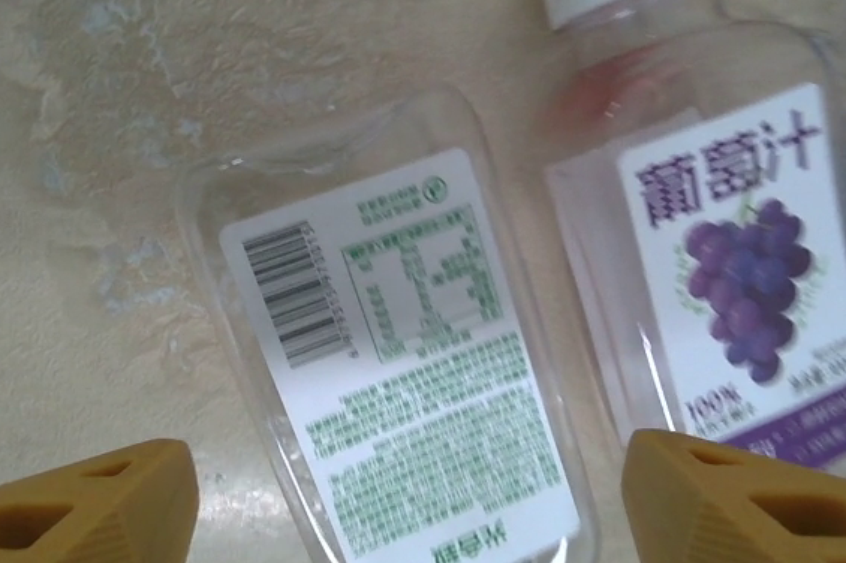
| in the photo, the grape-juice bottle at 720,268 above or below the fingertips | Above |
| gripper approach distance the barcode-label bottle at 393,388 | 0.028 m |
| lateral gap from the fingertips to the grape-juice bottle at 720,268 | Right by 0.073 m |
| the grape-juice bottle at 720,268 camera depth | 0.134 m |
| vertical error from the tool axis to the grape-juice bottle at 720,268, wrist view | Up by 0.009 m |
